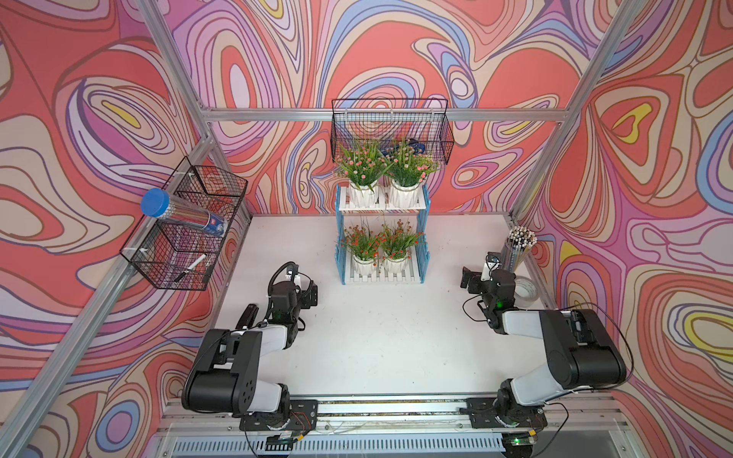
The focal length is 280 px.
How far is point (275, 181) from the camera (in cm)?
113.1
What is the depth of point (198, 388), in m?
0.430
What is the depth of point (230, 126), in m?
0.952
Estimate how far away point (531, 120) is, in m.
0.954
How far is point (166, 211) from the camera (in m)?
0.641
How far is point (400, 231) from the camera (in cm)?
95.2
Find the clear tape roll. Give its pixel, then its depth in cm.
(525, 289), 98.7 cm
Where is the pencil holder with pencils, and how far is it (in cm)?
(520, 239), 90.0 cm
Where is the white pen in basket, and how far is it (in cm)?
(202, 258), 76.2 cm
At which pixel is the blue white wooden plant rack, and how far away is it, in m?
(385, 242), 0.928 m
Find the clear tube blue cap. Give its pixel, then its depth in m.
(156, 202), 0.638 m
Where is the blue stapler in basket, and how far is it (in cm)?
(417, 146), 87.3 cm
